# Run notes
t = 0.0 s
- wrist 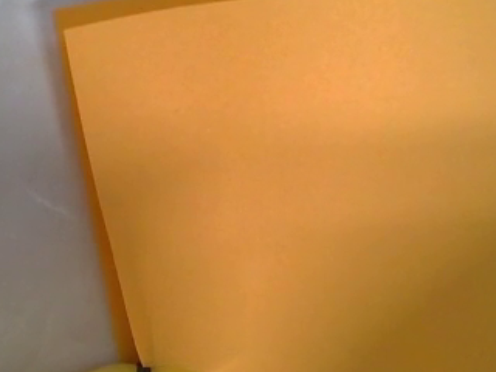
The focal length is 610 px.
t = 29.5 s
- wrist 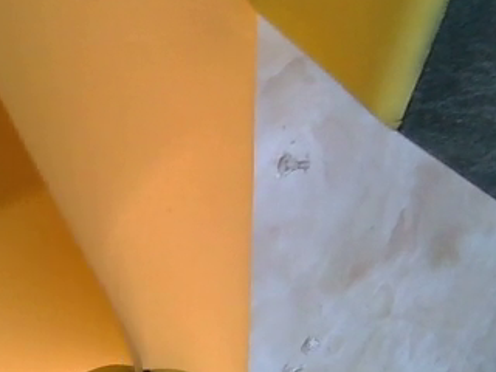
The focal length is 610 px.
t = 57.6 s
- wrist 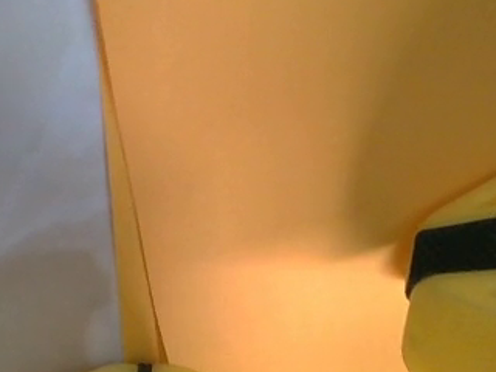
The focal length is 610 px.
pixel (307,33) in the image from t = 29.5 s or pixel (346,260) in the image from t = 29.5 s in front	pixel (307,33) in the image from t = 29.5 s
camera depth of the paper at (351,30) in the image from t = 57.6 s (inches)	3.6
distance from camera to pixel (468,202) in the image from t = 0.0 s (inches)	5.2
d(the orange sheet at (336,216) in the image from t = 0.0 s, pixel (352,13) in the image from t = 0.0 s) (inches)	1.3
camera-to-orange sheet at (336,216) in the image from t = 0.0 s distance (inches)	4.3
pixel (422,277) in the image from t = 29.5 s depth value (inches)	10.5
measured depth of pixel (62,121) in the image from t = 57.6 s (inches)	3.0
